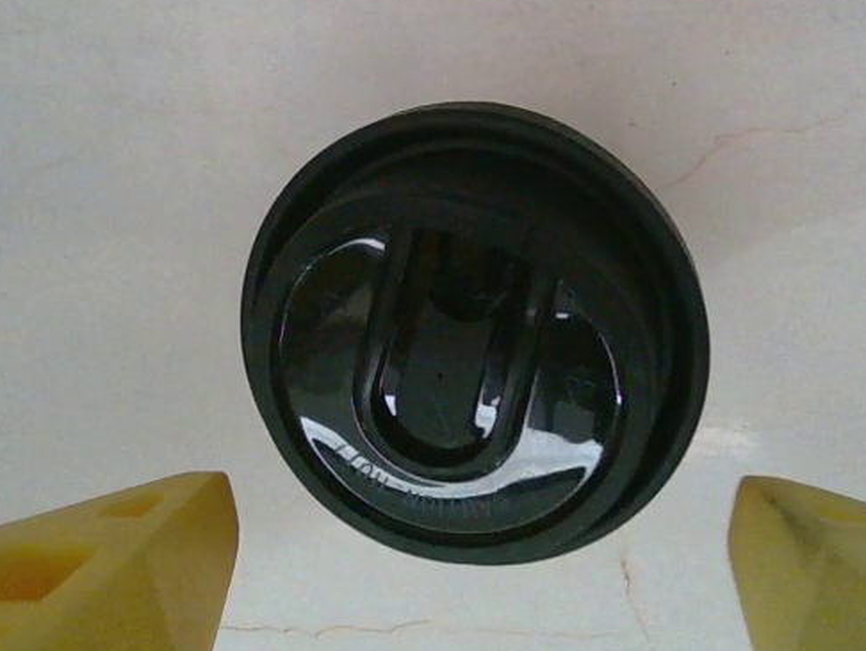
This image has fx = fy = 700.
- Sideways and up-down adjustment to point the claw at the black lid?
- Left by 0.2 centimetres, then up by 1.3 centimetres
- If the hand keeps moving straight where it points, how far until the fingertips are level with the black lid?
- 2.7 centimetres
